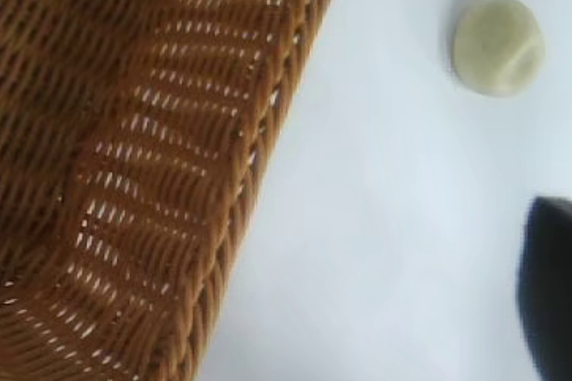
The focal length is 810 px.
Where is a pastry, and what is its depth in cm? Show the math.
Location: (496, 43)
Edges: (454, 46), (544, 46)
Apparent size = 544 − 454 = 90 px
Physical size ≈ 5.4 cm
Depth = focal length × physical size / apparent size = 810 × 5.4 / 90 = 48.6 cm
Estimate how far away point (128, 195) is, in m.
0.309
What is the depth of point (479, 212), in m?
0.526
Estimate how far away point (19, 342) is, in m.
0.270
